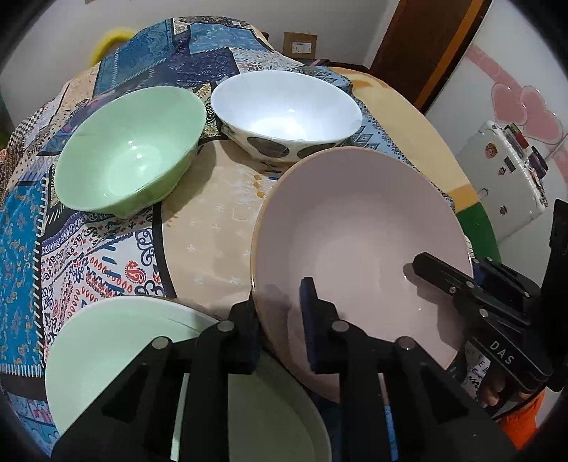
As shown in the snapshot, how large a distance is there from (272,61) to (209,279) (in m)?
0.437

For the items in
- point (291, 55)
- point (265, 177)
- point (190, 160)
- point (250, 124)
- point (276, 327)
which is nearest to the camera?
point (276, 327)

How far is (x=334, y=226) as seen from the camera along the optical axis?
15.1cm

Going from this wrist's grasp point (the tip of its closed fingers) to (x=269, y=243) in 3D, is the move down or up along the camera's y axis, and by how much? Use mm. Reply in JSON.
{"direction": "up", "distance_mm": 28}

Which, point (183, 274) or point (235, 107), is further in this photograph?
point (235, 107)

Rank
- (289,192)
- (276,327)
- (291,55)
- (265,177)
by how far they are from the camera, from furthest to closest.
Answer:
1. (291,55)
2. (265,177)
3. (289,192)
4. (276,327)

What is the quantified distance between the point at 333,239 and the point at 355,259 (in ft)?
0.074

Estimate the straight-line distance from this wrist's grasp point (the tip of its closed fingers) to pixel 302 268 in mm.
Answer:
16

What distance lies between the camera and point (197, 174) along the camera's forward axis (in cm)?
16.9

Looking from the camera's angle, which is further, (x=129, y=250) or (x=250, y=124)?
(x=250, y=124)

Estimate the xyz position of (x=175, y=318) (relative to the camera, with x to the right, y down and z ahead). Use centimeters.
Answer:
(-5.7, 4.6, 9.6)

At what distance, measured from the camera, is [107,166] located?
0.156 m

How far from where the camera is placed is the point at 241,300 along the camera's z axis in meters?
0.125

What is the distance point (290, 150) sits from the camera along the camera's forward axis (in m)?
0.162

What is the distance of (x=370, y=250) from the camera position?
15.6 cm

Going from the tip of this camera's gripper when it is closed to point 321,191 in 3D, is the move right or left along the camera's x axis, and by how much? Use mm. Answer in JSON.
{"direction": "right", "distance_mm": 24}

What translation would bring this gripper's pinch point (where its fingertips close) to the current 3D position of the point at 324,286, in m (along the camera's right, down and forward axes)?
(0.027, 0.003, 0.010)

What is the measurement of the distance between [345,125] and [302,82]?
0.283ft

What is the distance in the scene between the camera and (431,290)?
136mm

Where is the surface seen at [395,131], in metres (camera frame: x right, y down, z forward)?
(0.135, -0.120, 0.223)

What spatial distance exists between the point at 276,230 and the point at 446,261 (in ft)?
0.444

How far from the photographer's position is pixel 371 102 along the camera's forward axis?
9.11 inches

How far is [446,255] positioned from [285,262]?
0.414 feet

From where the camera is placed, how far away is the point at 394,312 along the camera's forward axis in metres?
0.137

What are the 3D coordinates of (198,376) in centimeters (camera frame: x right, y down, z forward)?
(-2.6, 4.4, 5.1)

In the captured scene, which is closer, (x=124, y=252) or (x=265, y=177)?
(x=124, y=252)

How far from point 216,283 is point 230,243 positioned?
29 mm
